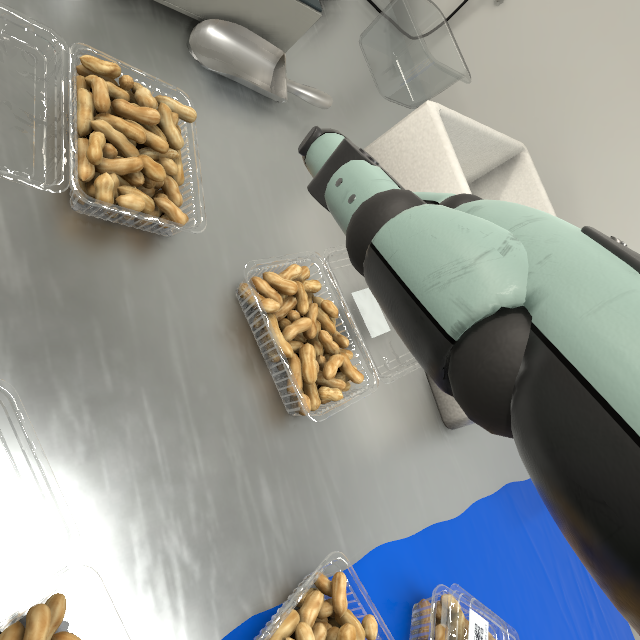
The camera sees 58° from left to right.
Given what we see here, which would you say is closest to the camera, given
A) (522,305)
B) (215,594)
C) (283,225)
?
(522,305)

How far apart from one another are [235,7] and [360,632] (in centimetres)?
69.4

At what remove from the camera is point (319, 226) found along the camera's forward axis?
29.17 inches

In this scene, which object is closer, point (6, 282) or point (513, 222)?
point (513, 222)

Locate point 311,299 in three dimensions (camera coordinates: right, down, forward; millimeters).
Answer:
(-9, -23, 644)

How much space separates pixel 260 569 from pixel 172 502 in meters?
0.100

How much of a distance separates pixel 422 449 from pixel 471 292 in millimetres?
663

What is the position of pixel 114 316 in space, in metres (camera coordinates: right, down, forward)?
(-0.173, -0.003, 0.486)

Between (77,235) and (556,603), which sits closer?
(77,235)

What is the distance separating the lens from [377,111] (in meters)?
0.986

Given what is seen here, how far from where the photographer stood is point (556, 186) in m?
1.053

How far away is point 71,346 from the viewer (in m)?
0.450

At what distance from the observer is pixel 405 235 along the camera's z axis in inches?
3.75

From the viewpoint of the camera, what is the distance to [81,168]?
1.577 feet

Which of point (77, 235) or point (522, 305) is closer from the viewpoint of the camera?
point (522, 305)

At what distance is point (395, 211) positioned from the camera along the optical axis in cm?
10.3

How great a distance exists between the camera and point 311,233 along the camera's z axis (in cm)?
72.3

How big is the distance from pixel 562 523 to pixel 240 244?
0.582m

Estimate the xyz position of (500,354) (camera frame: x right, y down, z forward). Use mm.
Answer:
(24, 5, 76)

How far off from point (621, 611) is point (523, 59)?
1.211m

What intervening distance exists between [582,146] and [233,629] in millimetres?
954

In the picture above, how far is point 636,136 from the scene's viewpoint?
0.963m

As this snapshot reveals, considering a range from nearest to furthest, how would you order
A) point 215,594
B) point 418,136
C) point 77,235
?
point 215,594 → point 77,235 → point 418,136
